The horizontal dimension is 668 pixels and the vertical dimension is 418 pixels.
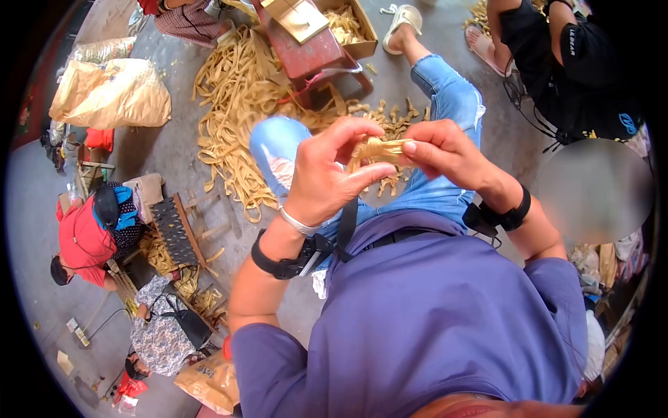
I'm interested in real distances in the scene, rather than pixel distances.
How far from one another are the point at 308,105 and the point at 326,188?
1.848ft

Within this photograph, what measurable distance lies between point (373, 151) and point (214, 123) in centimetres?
92.0

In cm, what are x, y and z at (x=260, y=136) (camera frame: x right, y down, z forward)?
(-12.8, -12.5, 35.8)

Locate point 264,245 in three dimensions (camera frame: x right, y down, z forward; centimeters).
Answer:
(-7.9, 4.7, 24.1)

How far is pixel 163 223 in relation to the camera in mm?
730

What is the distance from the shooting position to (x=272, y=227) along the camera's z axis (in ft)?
0.775

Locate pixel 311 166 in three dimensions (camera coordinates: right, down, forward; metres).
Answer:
(-0.018, -0.035, 0.189)

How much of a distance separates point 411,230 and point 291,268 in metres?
0.215

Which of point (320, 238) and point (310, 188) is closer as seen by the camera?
point (310, 188)

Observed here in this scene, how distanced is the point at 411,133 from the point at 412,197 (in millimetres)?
252

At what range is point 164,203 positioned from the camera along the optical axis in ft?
2.278

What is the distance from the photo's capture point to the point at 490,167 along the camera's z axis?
0.188m

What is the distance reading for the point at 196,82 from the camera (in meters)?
0.808

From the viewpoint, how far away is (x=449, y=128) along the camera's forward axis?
0.603 ft

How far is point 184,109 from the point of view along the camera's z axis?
881 mm

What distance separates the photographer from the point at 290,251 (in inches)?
9.32

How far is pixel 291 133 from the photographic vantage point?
0.357 meters

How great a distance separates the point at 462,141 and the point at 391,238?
21.4 centimetres

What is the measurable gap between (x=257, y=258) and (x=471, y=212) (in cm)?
30.1
